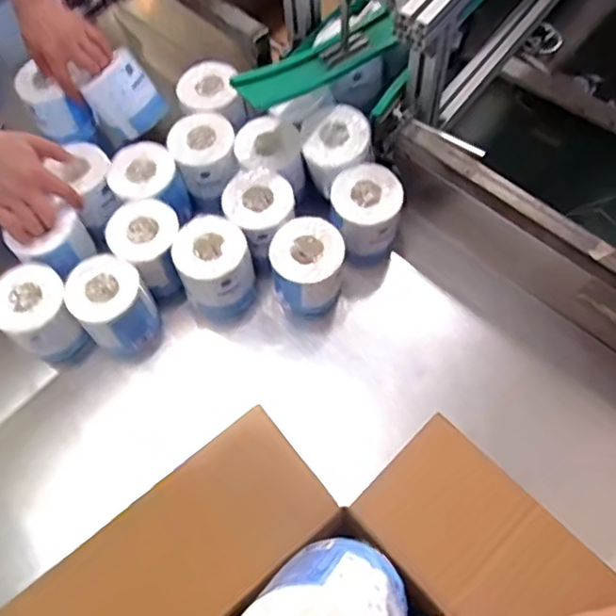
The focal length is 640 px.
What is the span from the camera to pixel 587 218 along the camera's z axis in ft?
6.860

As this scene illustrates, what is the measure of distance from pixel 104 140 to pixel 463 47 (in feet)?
4.594

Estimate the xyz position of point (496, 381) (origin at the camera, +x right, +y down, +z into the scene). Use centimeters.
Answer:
(27.4, 10.7, 92.7)

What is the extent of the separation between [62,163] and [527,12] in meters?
0.913

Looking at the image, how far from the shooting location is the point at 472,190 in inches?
33.42

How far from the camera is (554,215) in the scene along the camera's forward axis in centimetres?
80.0

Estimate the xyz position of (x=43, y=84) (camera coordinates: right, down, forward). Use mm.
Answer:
(-419, -354, 1014)

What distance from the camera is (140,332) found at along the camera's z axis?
0.880 metres

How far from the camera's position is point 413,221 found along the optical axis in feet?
3.280

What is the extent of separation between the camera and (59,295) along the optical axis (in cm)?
84.7

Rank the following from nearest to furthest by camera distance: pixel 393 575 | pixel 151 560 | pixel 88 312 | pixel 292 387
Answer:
1. pixel 393 575
2. pixel 151 560
3. pixel 88 312
4. pixel 292 387

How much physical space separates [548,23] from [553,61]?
150 mm

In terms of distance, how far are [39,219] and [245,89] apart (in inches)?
12.96

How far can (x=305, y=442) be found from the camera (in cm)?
92.2

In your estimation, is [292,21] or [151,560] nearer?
[151,560]

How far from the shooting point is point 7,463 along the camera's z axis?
85.9 cm

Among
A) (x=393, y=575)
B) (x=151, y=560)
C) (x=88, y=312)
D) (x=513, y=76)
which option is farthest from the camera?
(x=513, y=76)

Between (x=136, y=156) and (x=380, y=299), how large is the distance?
0.408 meters

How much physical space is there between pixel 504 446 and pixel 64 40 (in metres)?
0.906

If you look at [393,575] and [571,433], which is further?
[571,433]

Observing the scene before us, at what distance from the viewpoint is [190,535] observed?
69.9 centimetres

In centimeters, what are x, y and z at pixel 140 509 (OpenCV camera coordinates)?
(-18.0, 21.6, 68.8)

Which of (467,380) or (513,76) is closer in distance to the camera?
(467,380)
